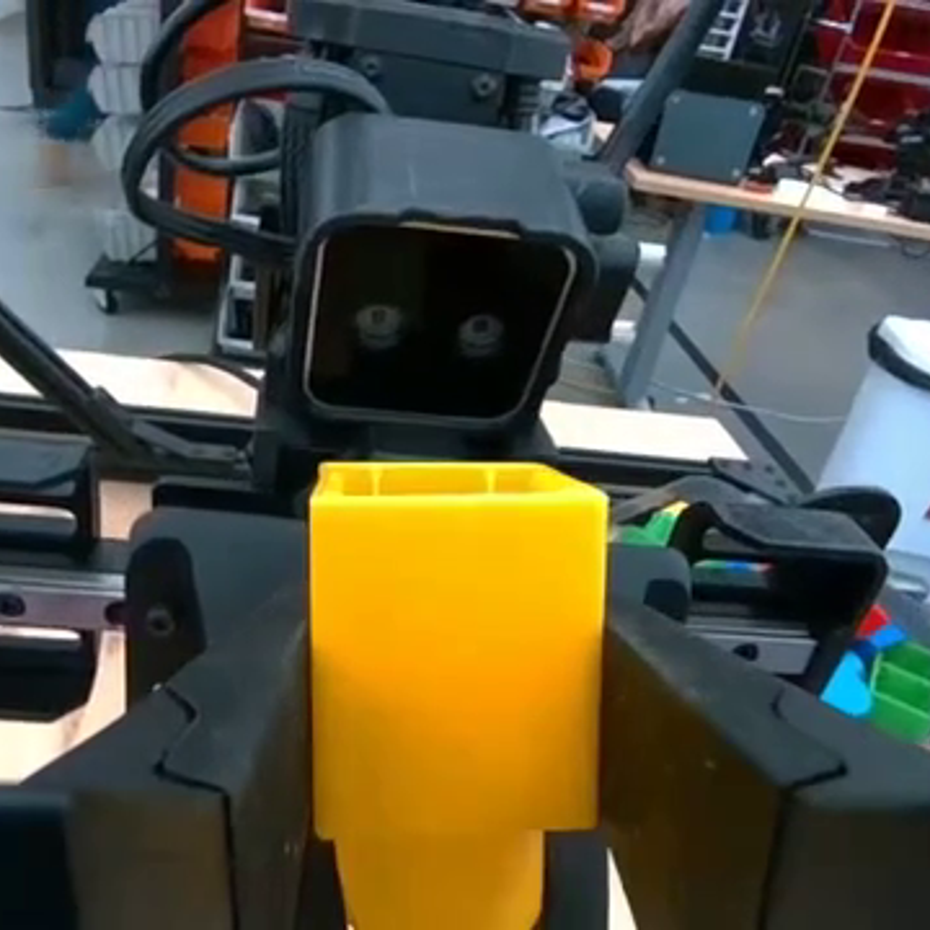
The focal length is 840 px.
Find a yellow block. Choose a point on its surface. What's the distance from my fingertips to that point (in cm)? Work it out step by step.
Where the fingertips would meet: at (438, 613), depth ≈ 10.9 cm
Yellow block: at (453, 543), depth ≈ 8.4 cm
Forward = object depth - fingertip depth = 8.4 - 10.9 = -2.5 cm
Right of the fingertips ≈ -0.1 cm
Down from the fingertips ≈ -1.1 cm
Straight-line distance = sqrt(forward^2 + right^2 + down^2) = sqrt((-2.5)^2 + (-0.1)^2 + (-1.1)^2) = 2.7 cm
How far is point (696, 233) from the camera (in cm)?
247.6
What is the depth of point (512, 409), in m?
0.16
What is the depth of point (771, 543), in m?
0.15
